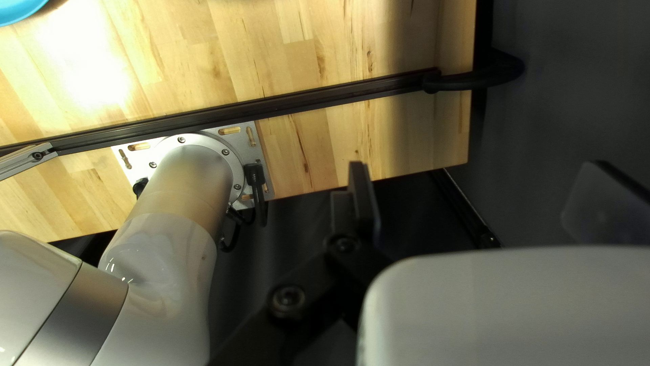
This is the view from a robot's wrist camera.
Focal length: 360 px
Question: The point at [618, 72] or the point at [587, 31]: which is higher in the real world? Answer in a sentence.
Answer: The point at [618, 72] is higher.

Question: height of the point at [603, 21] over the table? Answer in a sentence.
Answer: Its height is 8.5 centimetres.

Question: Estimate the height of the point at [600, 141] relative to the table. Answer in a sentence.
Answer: Its height is 11.8 centimetres.

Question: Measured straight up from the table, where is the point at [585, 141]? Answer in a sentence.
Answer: It's 10.0 centimetres up.

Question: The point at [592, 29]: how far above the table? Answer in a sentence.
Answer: Its height is 7.6 centimetres.

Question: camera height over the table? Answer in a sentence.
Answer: The camera is at 43.9 centimetres.

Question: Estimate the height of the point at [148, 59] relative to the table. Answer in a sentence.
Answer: Its height is 0.0 centimetres.

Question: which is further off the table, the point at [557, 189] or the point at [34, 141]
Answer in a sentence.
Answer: The point at [557, 189] is higher.

